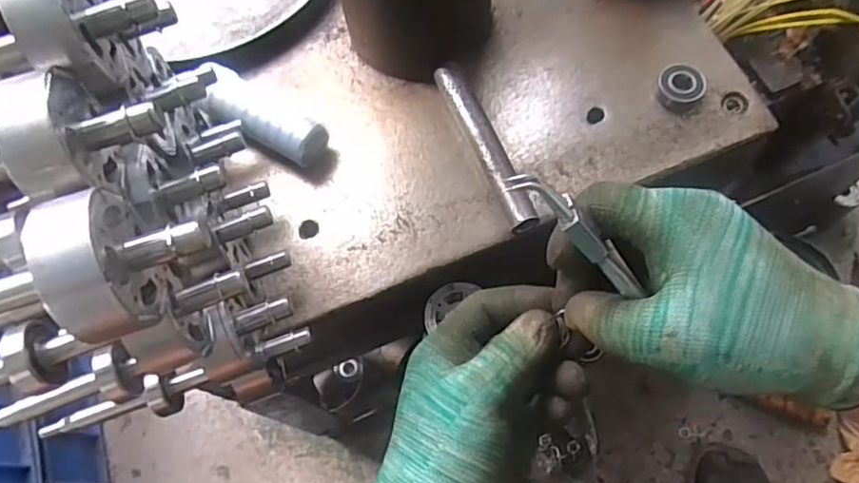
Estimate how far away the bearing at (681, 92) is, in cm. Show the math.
Endpoints: (657, 88), (706, 88)
Physical size ≈ 3.7 cm
Apparent size = 706 - 657 = 49 px
Focal length ≈ 590 px
Distance = focal length × physical size / apparent size = 590 × 3.7 / 49 = 44.6 cm
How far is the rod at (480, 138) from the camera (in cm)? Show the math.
Endpoints: (444, 65), (528, 227)
Physical size ≈ 13.0 cm
Apparent size = √((528 - 444)² + (227 - 65)²) = 182 px
Distance = focal length × physical size / apparent size = 590 × 13.0 / 182 = 42.1 cm
